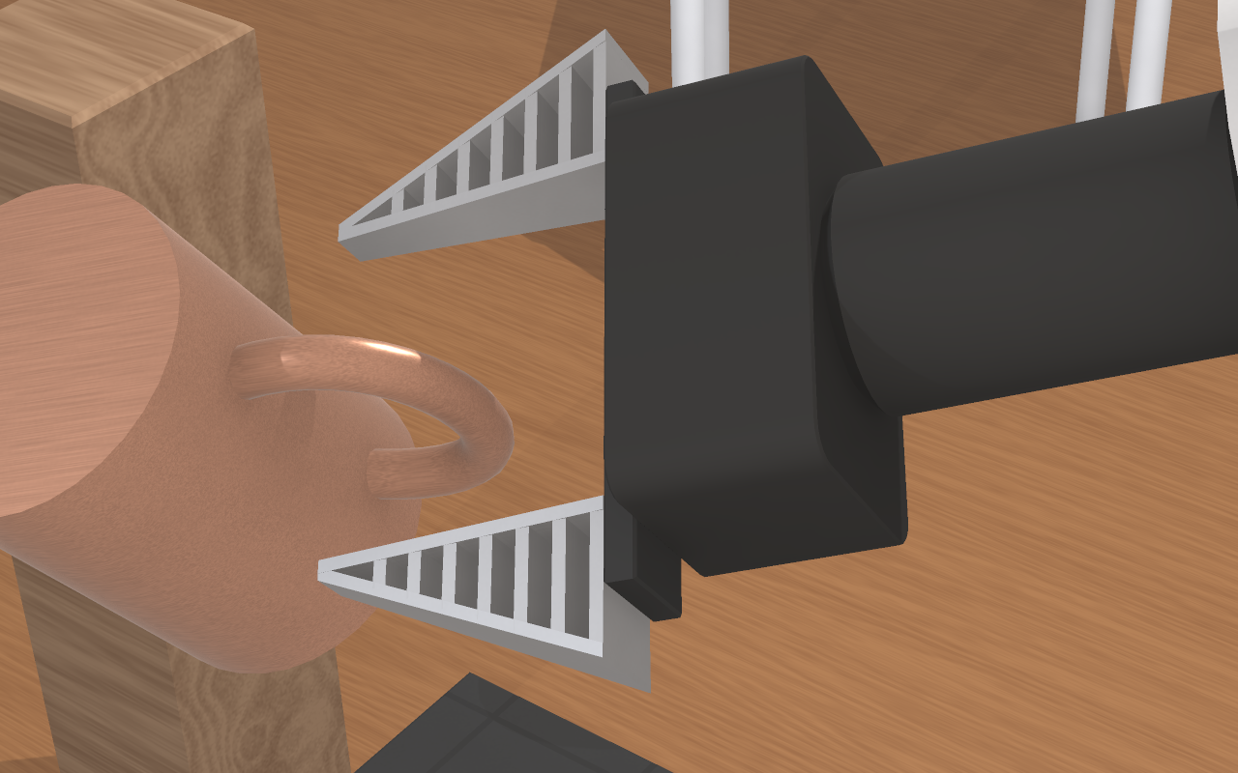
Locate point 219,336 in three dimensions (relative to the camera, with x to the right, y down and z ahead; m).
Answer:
(-0.071, -0.009, 0.428)

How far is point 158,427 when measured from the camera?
0.41m

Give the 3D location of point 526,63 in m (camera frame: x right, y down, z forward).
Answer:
(-0.100, -0.350, 2.613)

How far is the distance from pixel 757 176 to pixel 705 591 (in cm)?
148.6

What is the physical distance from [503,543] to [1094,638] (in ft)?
4.78

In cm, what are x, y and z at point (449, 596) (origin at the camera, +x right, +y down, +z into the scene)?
(-2.9, 3.6, 41.4)

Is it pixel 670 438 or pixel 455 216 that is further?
pixel 455 216

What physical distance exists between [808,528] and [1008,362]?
4.4 centimetres

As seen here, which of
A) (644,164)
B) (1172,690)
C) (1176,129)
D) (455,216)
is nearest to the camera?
(1176,129)

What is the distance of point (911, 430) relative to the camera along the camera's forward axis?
204.1cm

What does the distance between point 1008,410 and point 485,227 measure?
1644 mm

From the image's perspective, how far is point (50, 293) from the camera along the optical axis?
432 millimetres

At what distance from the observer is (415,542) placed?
423 millimetres

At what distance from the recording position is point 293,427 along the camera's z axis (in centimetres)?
44.7

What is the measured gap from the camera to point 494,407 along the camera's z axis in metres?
0.44

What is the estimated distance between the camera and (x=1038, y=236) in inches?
14.95

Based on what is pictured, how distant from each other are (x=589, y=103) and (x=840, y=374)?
0.09 meters

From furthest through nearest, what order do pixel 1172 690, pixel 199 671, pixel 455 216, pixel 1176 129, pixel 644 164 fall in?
pixel 1172 690 → pixel 199 671 → pixel 455 216 → pixel 644 164 → pixel 1176 129

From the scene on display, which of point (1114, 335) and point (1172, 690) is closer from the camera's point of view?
point (1114, 335)

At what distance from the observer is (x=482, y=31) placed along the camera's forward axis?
267.9 centimetres

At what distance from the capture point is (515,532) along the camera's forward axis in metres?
0.41
